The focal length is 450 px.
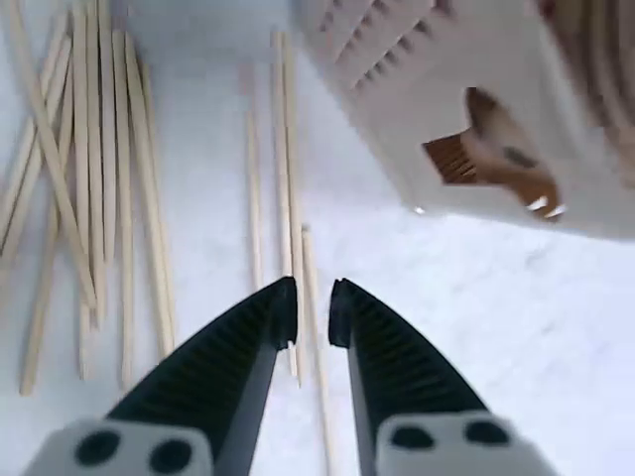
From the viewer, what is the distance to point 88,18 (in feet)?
0.742

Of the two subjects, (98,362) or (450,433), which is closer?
(450,433)

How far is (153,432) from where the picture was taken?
76mm

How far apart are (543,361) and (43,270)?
299 millimetres

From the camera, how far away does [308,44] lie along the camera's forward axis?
242 mm

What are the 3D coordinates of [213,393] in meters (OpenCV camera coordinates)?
(-0.019, 0.032, 0.089)

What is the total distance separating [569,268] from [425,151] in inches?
6.12

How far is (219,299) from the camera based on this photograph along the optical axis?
251mm

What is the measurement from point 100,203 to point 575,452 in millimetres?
336

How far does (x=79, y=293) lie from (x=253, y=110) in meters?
0.133

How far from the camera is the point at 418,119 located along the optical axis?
18.4 centimetres

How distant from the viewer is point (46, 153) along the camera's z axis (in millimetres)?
226

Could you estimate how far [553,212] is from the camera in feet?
0.477

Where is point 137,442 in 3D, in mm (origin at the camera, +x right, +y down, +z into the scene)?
(-29, 35, 74)

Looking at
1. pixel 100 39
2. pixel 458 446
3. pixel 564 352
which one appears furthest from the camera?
pixel 564 352

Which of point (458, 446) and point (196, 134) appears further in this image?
point (196, 134)

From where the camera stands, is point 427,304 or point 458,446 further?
point 427,304

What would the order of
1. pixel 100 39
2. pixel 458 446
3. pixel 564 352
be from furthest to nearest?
pixel 564 352 > pixel 100 39 > pixel 458 446

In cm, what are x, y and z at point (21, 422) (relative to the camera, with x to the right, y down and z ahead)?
(-15.3, 10.1, 23.6)

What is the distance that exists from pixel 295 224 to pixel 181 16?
0.124m

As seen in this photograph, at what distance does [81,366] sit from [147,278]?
0.185ft

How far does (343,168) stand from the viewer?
0.257 meters

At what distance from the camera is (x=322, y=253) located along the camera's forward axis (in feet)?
0.850
